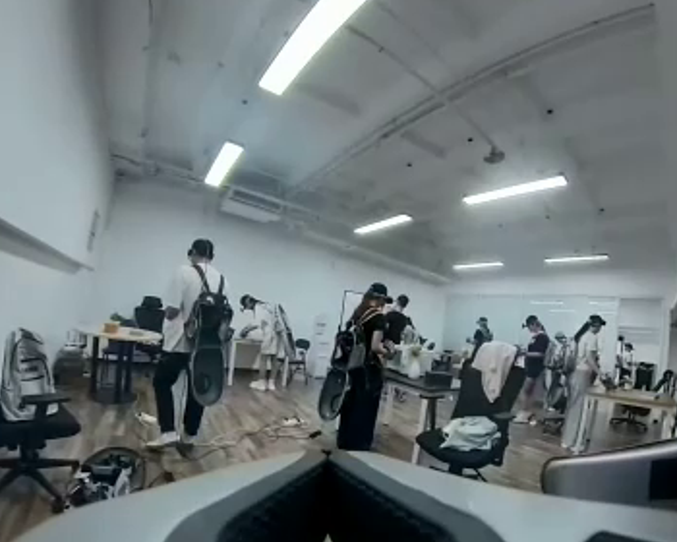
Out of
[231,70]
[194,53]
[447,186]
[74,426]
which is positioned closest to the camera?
[74,426]

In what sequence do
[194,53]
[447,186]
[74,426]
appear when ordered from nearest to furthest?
1. [74,426]
2. [194,53]
3. [447,186]

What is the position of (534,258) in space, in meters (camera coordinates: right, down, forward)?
(4.473, -0.376, 6.012)

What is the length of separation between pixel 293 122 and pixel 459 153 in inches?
88.55

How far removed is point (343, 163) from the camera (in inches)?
156.77

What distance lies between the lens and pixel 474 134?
10.993ft

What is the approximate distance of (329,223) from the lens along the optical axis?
579.9 centimetres

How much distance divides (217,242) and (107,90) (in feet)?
9.704

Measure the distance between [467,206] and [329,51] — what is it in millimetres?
3919

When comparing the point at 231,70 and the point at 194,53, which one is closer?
the point at 194,53

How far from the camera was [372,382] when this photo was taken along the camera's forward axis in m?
2.272

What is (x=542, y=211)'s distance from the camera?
487.5 cm

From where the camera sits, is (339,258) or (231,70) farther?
(339,258)

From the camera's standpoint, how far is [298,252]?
5.685m

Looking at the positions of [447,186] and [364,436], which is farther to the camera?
[447,186]

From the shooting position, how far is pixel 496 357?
1.915m

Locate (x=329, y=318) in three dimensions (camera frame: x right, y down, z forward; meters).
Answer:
(-0.175, 0.962, 5.840)

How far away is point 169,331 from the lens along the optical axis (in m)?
1.921

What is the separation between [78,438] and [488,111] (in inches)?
189.52

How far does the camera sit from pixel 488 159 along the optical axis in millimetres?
2567

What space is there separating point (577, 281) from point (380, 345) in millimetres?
5331

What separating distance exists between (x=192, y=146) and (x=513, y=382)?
453.7 cm

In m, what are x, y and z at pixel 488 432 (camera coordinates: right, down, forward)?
(1.007, 1.038, 1.623)
